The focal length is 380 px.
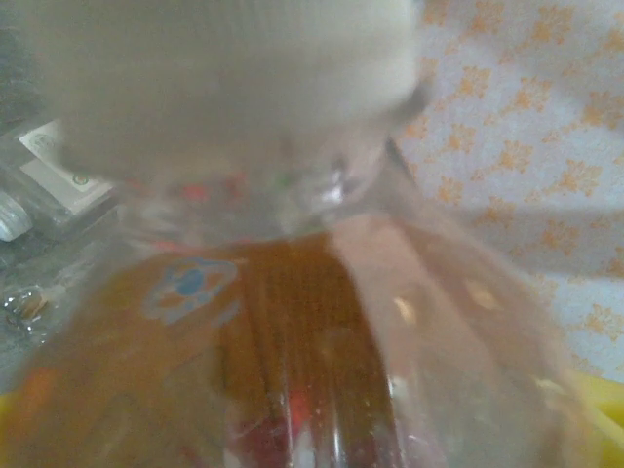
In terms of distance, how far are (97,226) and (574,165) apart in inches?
24.44

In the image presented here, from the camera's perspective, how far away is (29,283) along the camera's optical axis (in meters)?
0.303

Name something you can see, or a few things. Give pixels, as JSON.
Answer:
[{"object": "orange-labelled bottle", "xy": [263, 331]}]

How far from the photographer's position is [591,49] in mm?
511

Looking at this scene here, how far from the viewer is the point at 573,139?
546 mm

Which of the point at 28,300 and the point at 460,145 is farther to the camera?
the point at 460,145

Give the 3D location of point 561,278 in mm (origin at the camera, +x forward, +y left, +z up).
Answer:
(594, -396, -68)

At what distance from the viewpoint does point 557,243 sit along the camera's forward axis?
1.930 ft

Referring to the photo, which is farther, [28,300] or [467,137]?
[467,137]

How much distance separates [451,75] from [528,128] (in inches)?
6.22

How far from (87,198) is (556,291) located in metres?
0.654

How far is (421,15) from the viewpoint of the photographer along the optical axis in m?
0.664

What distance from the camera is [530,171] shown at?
594mm

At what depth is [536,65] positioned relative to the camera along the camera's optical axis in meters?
0.559

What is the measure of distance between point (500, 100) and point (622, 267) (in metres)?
0.301

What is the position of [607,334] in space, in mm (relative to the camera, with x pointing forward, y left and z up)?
(564, -446, -148)

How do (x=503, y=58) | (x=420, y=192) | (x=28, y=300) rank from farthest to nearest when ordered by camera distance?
(x=420, y=192) > (x=503, y=58) > (x=28, y=300)

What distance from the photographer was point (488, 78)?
610mm
